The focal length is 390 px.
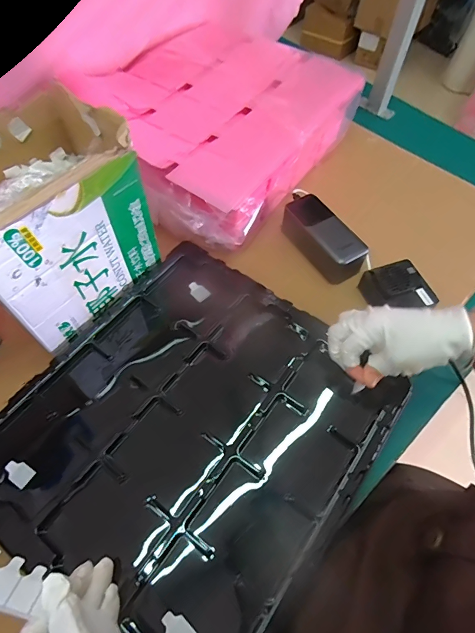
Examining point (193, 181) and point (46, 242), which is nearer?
point (46, 242)

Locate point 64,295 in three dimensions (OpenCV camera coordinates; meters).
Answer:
(-0.184, -0.022, 0.412)

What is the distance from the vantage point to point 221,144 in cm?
50.3

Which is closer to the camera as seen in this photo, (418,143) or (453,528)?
(453,528)

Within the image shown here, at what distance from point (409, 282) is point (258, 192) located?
0.232 metres

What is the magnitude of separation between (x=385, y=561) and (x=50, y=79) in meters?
0.664

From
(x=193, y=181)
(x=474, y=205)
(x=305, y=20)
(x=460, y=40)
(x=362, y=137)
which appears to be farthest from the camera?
(x=305, y=20)

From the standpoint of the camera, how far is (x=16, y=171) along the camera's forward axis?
1.400 ft

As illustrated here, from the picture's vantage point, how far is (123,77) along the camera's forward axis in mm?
559

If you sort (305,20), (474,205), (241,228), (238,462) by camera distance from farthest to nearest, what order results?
(305,20) > (474,205) > (241,228) > (238,462)

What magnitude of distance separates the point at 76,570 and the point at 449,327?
1.251 feet

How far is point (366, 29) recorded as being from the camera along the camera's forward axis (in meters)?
2.019

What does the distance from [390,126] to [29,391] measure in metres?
0.760

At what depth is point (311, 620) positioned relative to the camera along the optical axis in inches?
12.20

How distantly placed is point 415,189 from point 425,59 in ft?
6.460

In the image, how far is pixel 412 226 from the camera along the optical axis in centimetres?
60.9

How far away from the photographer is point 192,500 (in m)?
0.370

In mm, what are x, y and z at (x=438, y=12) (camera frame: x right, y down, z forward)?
(1058, -1602, 2051)

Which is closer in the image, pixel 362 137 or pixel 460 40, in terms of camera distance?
pixel 362 137

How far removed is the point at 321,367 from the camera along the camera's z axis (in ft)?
1.549

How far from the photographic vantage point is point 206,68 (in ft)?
1.910

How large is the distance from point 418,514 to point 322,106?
22.51 inches

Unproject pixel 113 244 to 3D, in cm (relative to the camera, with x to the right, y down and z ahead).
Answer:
(-13.7, -7.9, 43.0)
